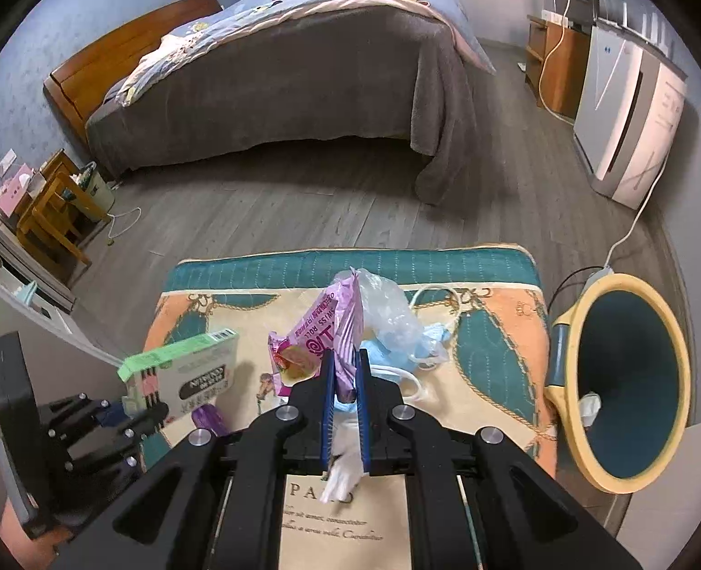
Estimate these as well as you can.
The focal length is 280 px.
What's the distance to the point at (362, 152) from the camera position?
About 84.5cm
Of the point at (428, 305) and the point at (342, 352), which has the smaller depth?
The point at (342, 352)
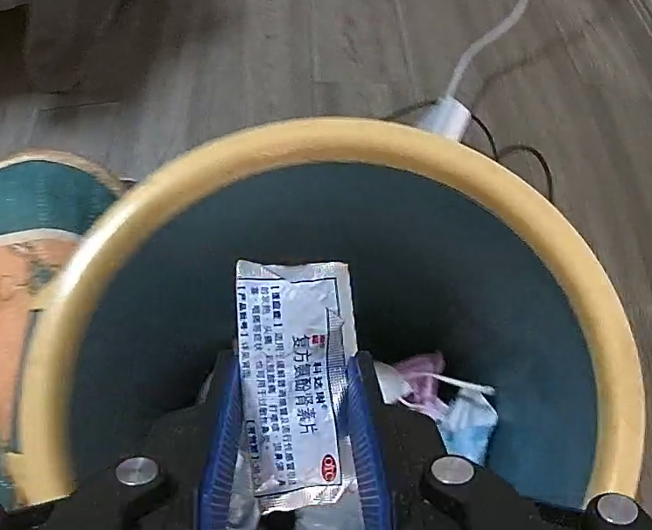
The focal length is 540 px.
What's the distance to the point at (321, 345) from the camera position?
About 12.2cm
Of the point at (527, 419) and the point at (420, 348), which has the smaller depth?
The point at (527, 419)
